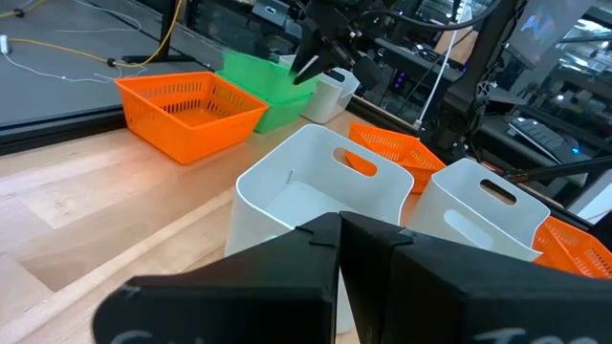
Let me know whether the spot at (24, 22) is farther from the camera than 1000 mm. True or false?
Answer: True
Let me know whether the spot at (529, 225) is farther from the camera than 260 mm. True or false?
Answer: True
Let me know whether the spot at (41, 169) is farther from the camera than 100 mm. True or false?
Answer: True
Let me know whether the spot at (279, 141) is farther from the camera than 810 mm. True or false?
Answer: False
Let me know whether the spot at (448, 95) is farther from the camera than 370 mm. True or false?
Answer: True
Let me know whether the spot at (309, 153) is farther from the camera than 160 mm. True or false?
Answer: True
